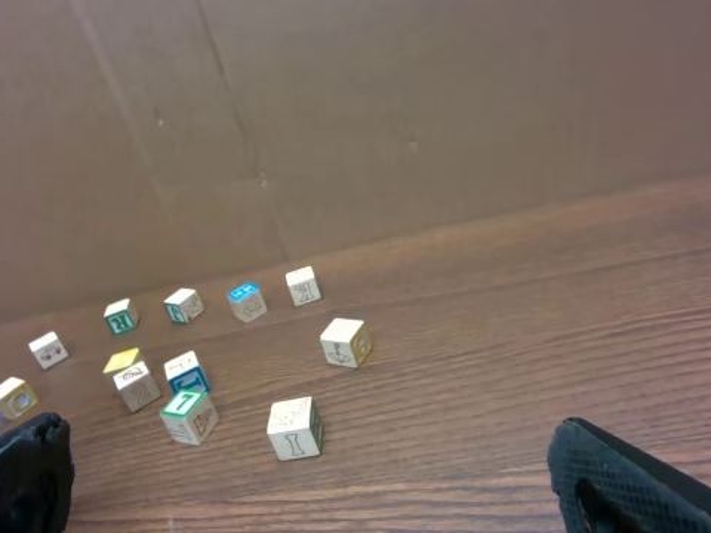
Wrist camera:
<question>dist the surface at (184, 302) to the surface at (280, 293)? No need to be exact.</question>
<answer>Roughly 11 cm in a straight line.</answer>
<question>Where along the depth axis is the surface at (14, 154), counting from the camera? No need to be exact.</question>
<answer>The camera is 62 cm from the surface at (14, 154).</answer>
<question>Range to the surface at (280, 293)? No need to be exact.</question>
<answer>Close to 58 cm.</answer>
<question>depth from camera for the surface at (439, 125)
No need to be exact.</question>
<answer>Roughly 57 cm from the viewpoint.</answer>
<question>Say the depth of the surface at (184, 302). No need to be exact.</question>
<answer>That's 56 cm.</answer>
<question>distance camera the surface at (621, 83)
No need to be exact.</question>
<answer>Its depth is about 54 cm.</answer>
